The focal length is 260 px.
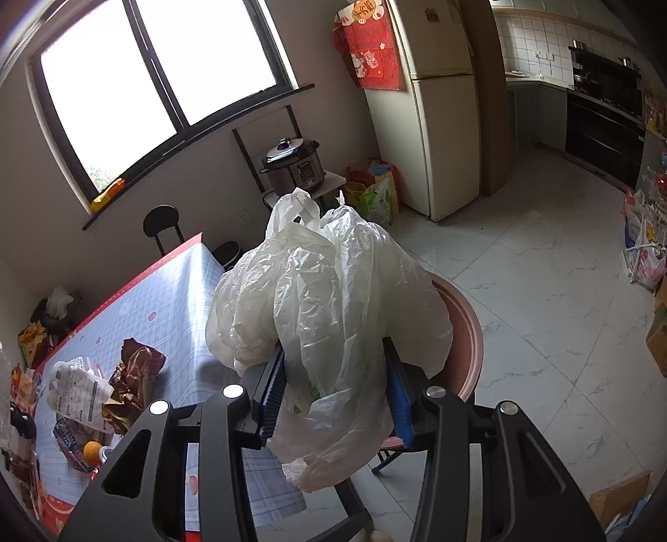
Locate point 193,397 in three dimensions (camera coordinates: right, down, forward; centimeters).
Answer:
(-16.0, 13.8, 24.1)

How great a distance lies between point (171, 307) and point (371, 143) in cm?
165.2

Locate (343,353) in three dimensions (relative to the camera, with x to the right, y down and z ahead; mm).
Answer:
(5, 30, 98)

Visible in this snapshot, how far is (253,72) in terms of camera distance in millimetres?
1156

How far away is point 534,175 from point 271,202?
2.135 m

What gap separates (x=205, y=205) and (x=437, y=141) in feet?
4.390

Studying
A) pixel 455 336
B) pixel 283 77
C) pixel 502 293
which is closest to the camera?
pixel 455 336

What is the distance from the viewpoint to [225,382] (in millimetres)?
280

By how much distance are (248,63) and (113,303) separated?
1497 millimetres

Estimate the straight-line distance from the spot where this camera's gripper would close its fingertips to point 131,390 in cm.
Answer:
35.6

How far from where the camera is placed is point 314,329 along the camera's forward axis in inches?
3.83

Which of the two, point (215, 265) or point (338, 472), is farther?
point (215, 265)

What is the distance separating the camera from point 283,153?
1.063 meters

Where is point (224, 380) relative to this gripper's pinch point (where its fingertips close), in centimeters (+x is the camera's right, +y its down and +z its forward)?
(-13.4, 9.1, 15.2)

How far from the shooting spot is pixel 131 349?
1.017 ft

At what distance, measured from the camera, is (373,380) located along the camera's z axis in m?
0.103

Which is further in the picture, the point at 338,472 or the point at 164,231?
the point at 164,231

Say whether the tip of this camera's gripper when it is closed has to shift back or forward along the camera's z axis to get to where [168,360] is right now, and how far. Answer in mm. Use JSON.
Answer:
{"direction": "forward", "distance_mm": 213}

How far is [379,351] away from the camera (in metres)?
0.105

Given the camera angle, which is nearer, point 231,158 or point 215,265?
point 215,265

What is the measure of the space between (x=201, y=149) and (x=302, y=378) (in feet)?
4.809

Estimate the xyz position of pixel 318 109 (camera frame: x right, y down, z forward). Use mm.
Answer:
(-80, -1027, 1329)

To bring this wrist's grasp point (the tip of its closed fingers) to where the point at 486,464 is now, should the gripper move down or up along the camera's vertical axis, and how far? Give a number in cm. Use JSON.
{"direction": "down", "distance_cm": 2.1}

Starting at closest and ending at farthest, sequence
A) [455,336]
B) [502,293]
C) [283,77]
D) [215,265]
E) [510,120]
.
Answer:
[455,336] → [215,265] → [502,293] → [283,77] → [510,120]

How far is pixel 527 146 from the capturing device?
1802 millimetres

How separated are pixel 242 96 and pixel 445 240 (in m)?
1.511

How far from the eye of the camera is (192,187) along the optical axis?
48.82 inches
